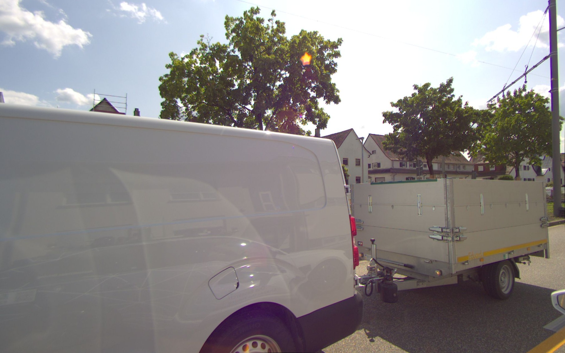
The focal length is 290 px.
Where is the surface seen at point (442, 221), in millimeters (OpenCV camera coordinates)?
(2041, 535, 3753)

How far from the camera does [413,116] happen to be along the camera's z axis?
23.3 m

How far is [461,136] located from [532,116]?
14033mm

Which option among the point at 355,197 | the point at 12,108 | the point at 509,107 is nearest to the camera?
the point at 12,108

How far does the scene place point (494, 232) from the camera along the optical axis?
379cm

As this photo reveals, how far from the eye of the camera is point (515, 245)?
406 centimetres

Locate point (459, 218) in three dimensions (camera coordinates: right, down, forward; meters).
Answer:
(2.14, 0.46, 3.54)

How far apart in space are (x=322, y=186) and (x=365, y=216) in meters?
0.48

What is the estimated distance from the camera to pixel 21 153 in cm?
128

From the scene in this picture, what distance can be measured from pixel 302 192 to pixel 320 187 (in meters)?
0.16

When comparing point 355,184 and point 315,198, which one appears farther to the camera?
point 355,184

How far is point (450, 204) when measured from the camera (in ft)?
12.0

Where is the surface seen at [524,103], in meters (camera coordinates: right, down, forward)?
(25.49, -7.68, 30.79)

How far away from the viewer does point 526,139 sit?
104ft

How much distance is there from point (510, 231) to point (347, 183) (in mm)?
3009

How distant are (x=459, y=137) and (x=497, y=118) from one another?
12.5 meters

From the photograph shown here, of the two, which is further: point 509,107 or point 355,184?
point 509,107

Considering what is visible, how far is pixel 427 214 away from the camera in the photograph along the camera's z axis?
393 cm

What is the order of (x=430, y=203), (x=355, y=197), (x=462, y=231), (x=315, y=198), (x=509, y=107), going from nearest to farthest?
(x=315, y=198) → (x=355, y=197) → (x=462, y=231) → (x=430, y=203) → (x=509, y=107)

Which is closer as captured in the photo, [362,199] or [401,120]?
[362,199]

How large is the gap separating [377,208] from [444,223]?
1.80 meters

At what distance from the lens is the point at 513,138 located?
29800mm

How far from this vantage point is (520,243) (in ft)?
13.7
